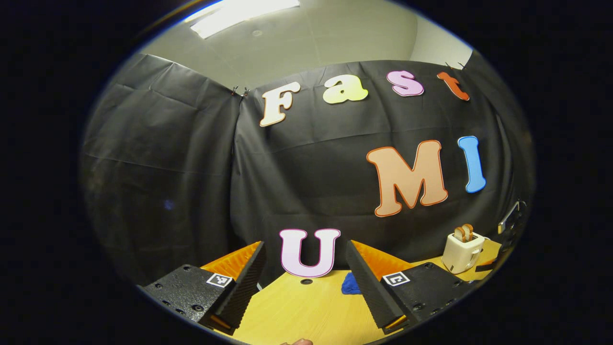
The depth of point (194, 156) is 62.0 cm.
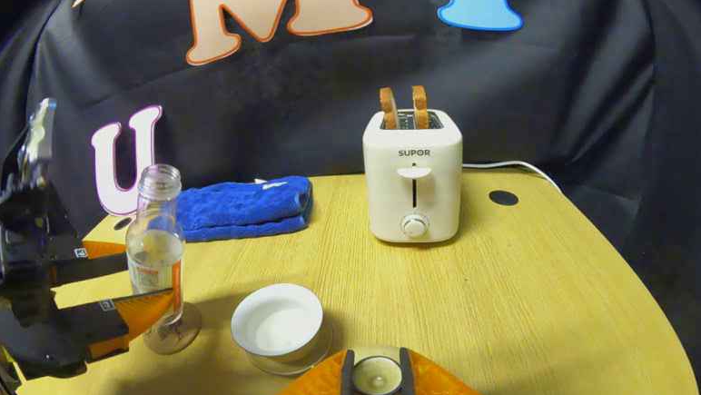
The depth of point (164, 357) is 24.2 cm.
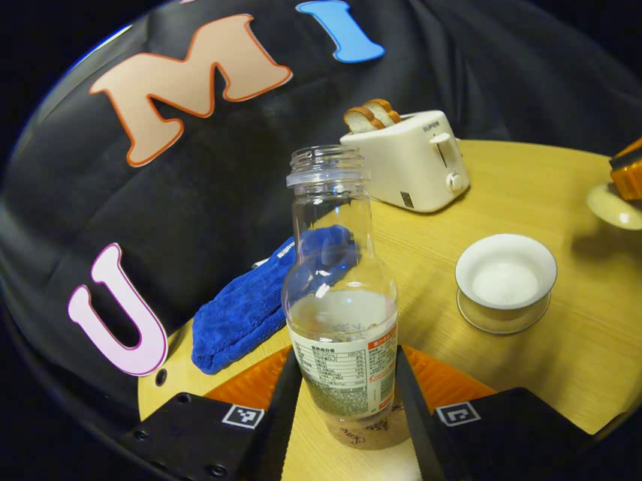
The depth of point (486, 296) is 15.3 cm.
